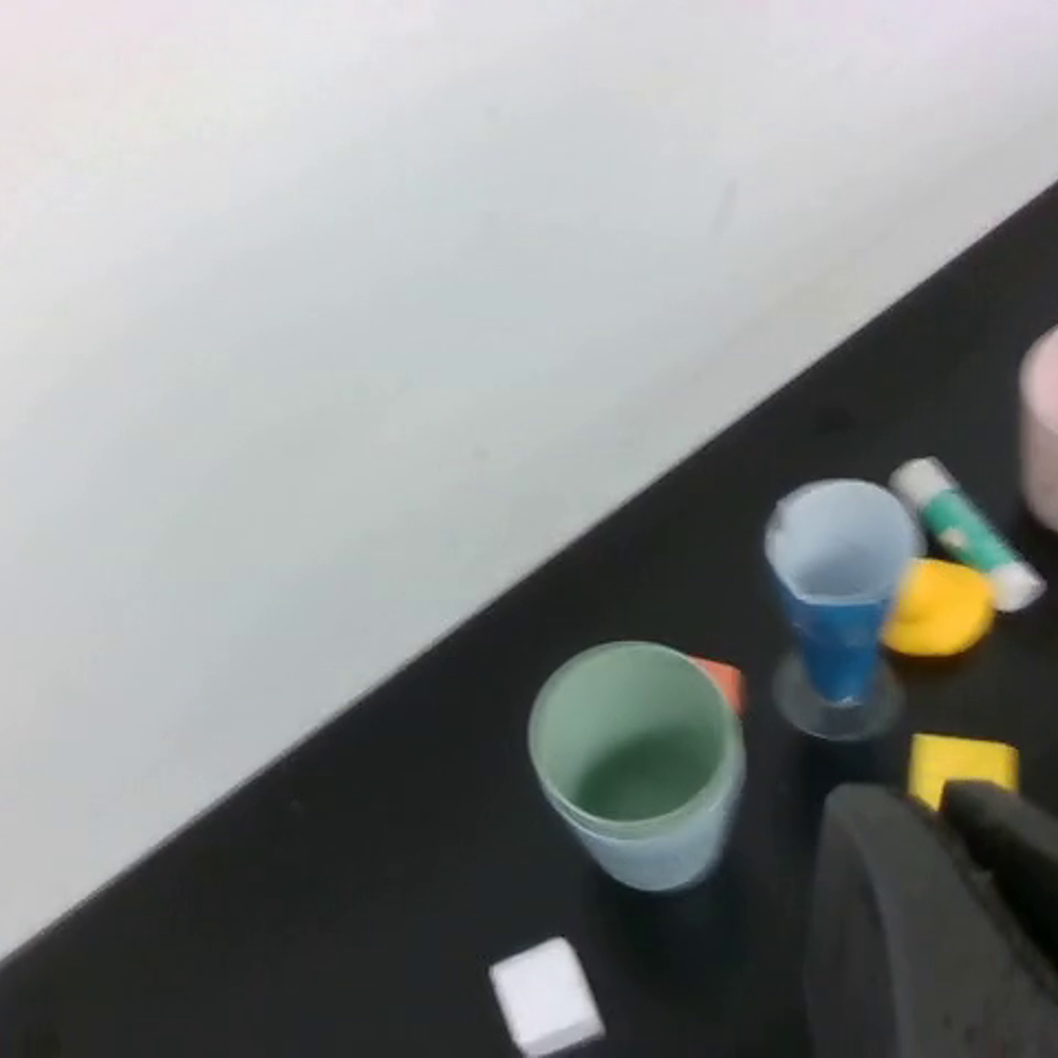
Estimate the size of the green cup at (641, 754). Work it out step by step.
True span ≈ 11.1 cm
Opposite edges: (571, 662), (719, 857)
Span in pixels = √((719 − 571)² + (857 − 662)²) = 245 px
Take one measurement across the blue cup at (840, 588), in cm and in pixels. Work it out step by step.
True span ≈ 5.0 cm
Opposite edges: (770, 562), (890, 607)
Span in pixels = √((890 − 770)² + (607 − 562)²) = 128 px
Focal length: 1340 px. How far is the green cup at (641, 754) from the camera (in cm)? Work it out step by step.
Distance from the camera = focal length × true span / span in pixels = 1340 × 11.1 / 245 = 60.7 cm
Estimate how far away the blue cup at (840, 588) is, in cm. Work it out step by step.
Distance from the camera = focal length × true span / span in pixels = 1340 × 5.0 / 128 = 52.3 cm
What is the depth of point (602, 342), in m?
0.637
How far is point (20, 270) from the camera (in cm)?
42.5
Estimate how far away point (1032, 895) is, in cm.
9.5
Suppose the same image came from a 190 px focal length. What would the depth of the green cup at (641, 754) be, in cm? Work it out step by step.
Distance from the camera = focal length × true span / span in pixels = 190 × 11.1 / 245 = 8.6 cm
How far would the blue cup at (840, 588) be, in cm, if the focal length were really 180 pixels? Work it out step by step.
Distance from the camera = focal length × true span / span in pixels = 180 × 5.0 / 128 = 7.0 cm
